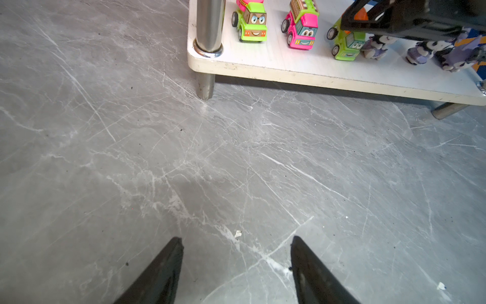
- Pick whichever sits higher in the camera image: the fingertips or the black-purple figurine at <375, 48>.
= the black-purple figurine at <375, 48>
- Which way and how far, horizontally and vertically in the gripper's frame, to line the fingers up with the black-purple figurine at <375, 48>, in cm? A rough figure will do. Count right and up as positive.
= (19, 10)
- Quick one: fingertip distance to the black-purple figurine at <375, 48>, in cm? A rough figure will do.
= 29
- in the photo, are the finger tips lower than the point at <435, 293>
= no
